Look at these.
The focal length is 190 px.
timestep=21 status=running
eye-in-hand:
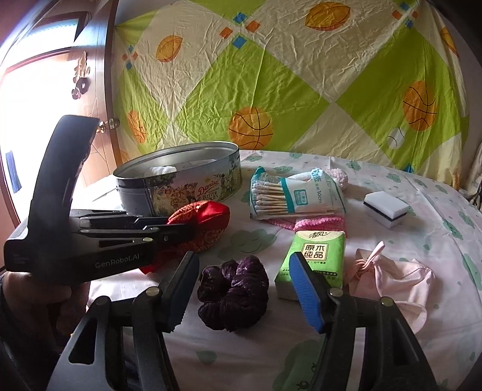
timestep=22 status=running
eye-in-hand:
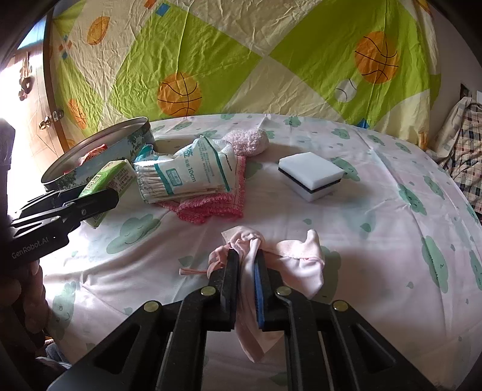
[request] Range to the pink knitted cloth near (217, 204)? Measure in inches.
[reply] 6.8
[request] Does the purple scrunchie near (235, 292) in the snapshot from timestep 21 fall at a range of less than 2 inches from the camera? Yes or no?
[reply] No.
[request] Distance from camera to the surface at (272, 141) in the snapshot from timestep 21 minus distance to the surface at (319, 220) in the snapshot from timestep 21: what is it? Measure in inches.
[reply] 14.0
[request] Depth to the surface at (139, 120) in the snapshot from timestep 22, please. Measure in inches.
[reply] 13.4
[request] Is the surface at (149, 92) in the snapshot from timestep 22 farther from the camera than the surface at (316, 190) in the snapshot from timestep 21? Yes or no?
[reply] Yes.
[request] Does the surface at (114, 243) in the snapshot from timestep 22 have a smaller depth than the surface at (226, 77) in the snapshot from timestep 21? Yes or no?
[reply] Yes.
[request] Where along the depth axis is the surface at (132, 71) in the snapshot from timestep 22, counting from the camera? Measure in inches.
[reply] 14.8
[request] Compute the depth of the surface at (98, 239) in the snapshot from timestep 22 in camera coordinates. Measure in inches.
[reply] 6.4
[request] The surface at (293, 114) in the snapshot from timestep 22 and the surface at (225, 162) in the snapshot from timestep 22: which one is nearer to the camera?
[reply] surface at (225, 162) in the snapshot from timestep 22
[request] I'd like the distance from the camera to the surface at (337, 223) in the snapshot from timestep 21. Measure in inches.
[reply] 7.6
